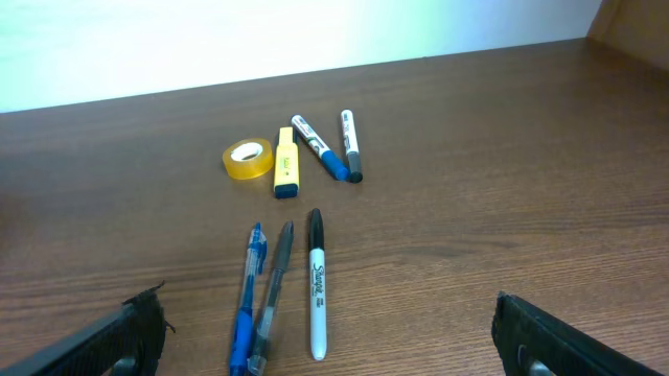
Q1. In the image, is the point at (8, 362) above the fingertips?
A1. no

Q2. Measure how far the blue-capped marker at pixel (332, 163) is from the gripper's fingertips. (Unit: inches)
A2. 11.1

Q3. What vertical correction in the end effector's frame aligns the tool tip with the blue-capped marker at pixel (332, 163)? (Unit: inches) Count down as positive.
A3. 2.3

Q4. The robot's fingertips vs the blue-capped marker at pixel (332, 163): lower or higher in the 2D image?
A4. lower

